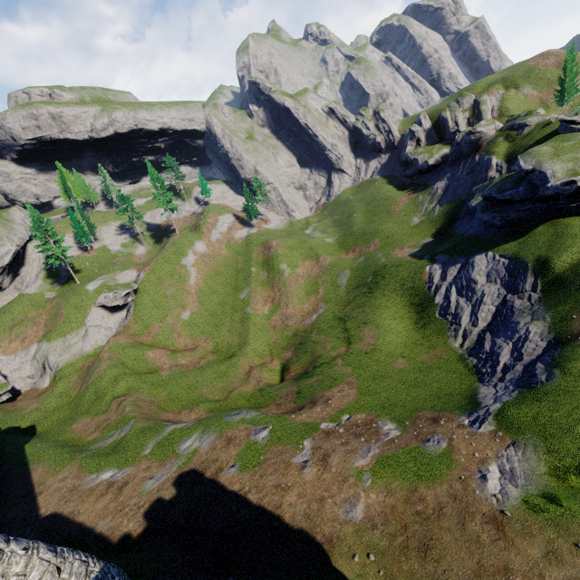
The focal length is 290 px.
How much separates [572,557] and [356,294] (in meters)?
35.8

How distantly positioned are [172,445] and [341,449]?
50.2ft

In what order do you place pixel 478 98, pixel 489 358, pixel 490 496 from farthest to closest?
pixel 478 98
pixel 489 358
pixel 490 496

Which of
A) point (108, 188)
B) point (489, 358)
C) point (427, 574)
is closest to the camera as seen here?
point (427, 574)

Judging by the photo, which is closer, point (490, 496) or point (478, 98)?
point (490, 496)

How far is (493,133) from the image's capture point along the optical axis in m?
47.9

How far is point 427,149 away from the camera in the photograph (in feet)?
198

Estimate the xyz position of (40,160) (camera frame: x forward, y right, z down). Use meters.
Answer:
(72.94, -62.79, -32.48)

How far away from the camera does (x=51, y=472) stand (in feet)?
88.0

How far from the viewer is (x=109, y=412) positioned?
1374 inches

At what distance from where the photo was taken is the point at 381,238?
178ft

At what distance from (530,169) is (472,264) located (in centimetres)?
1091

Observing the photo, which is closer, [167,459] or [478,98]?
[167,459]

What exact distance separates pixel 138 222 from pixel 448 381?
78.0 metres

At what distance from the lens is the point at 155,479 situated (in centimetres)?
2311

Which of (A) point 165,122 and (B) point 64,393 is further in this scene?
(A) point 165,122

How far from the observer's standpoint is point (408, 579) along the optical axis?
13.4 meters

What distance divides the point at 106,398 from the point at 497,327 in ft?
151

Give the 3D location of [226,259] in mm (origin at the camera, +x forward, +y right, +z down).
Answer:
(64000, -14100, -6700)

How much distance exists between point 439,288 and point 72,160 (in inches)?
3602

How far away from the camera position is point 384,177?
69.2 meters

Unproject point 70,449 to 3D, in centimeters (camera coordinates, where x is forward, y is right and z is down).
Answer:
(2988, -2264, 1638)

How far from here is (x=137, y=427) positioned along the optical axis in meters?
30.2
